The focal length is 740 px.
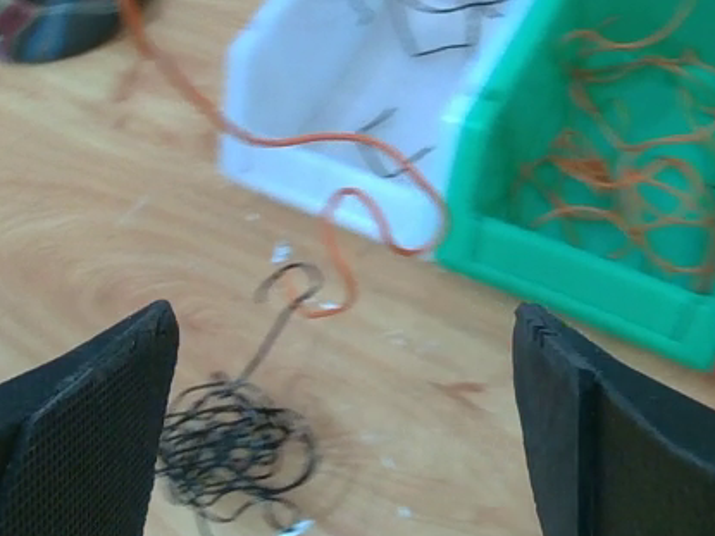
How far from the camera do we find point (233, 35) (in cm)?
45.9

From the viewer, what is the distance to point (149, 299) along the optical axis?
38.2cm

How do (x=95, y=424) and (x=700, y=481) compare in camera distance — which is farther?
(x=95, y=424)

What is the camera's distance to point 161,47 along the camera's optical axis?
1.532 ft

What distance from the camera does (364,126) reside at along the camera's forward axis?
40.0 cm

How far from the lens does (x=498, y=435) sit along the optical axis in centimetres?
31.6

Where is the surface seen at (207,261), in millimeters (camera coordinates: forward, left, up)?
(386, 77, 4)

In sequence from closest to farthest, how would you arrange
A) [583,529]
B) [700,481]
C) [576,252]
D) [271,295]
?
1. [700,481]
2. [583,529]
3. [576,252]
4. [271,295]

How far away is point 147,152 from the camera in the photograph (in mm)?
428

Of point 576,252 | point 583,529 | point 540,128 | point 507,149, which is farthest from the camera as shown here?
point 540,128

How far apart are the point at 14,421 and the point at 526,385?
8.6cm

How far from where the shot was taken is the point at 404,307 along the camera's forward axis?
352mm

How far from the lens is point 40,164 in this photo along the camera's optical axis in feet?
1.445

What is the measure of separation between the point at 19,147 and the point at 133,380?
0.380 metres

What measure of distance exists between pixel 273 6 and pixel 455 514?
0.800 ft

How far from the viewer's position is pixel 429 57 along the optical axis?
41.4 cm

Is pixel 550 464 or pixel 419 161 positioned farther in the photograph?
pixel 419 161

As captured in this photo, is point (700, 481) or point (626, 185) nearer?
point (700, 481)

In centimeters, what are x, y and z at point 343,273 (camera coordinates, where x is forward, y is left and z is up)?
(36.6, 0.7, -0.2)

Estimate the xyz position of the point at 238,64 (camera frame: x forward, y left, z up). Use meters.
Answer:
(0.342, 0.055, 0.095)

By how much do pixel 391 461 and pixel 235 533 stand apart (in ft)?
0.239

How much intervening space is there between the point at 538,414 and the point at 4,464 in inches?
3.23

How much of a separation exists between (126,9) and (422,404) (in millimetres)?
325
